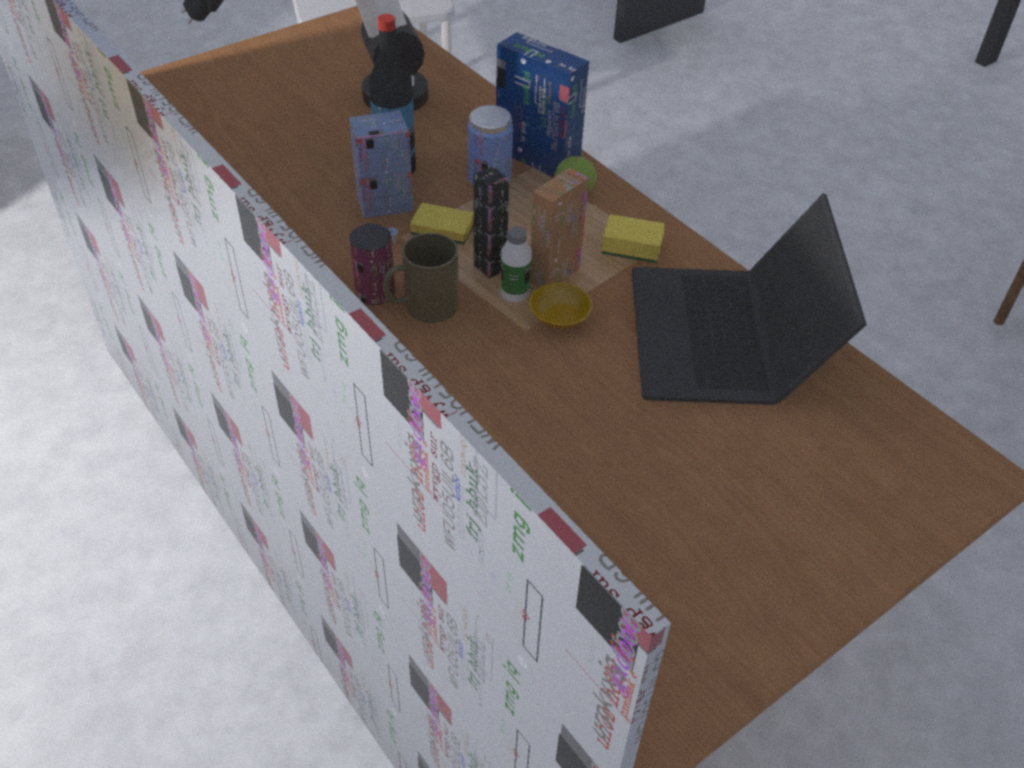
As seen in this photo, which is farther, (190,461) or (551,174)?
(190,461)

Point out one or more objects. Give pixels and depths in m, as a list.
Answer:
- bowl [560,305]: 1.698 m
- sponge [443,222]: 1.807 m

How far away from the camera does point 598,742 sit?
3.204 ft

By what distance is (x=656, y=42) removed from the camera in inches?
146.77

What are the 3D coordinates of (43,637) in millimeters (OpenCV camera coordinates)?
(-918, 497, 2025)

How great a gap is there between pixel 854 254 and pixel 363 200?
1.646 metres

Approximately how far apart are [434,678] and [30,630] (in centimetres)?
108.3

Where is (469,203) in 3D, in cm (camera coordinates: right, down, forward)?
(-7.8, -33.0, 189.0)

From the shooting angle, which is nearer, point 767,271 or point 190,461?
point 767,271

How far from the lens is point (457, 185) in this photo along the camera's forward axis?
1.928 meters

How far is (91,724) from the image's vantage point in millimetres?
1905

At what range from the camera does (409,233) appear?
1825mm

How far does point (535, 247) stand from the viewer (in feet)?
5.510

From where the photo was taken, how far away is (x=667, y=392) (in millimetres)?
1558

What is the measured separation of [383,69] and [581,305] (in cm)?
54.4

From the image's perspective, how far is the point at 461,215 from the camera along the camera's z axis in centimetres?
182.2

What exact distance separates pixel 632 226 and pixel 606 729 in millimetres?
1035

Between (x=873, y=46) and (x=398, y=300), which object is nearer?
(x=398, y=300)
